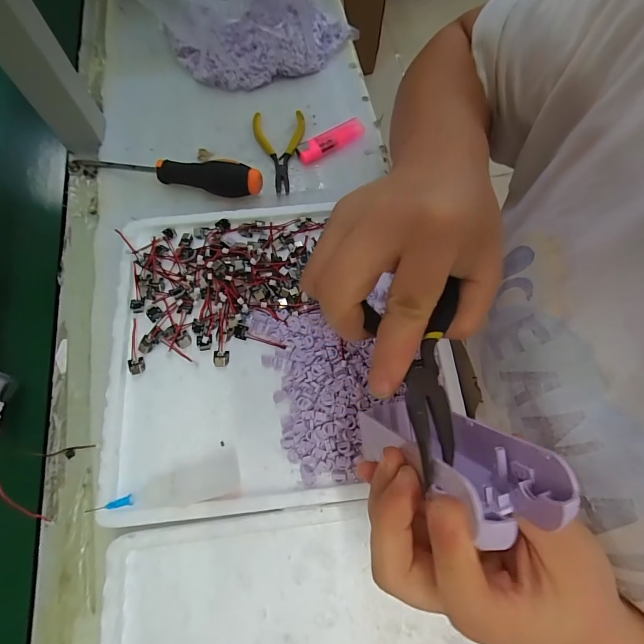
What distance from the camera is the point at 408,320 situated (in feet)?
0.507

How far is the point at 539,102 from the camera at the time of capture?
0.237 m

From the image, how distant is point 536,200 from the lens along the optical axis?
0.236 metres

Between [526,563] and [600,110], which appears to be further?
[600,110]

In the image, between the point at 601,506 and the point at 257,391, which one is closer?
the point at 601,506

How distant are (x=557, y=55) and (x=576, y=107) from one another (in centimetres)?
3.3

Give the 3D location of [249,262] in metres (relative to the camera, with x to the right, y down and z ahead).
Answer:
(-0.062, -0.051, 0.309)

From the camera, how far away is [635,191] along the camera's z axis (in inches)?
6.97

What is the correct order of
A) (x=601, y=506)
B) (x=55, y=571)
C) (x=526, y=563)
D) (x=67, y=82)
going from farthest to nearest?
1. (x=67, y=82)
2. (x=55, y=571)
3. (x=601, y=506)
4. (x=526, y=563)

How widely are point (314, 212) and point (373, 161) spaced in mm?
106

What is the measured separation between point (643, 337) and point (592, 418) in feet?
0.151

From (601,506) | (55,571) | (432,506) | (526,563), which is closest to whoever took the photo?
(432,506)

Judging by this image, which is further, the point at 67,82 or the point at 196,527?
the point at 67,82

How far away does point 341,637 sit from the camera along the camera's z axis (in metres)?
0.235

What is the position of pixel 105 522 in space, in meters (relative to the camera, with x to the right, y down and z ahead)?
(-0.149, 0.138, 0.248)

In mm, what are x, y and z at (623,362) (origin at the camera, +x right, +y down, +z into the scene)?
(147, 20, 176)

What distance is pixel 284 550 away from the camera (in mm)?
252

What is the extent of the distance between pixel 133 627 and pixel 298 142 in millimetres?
433

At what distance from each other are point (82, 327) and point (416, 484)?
1.013 ft

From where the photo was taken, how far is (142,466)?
0.868 ft

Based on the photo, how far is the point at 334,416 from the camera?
26.9cm

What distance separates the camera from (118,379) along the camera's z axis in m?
0.286

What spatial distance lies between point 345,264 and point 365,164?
26.3cm
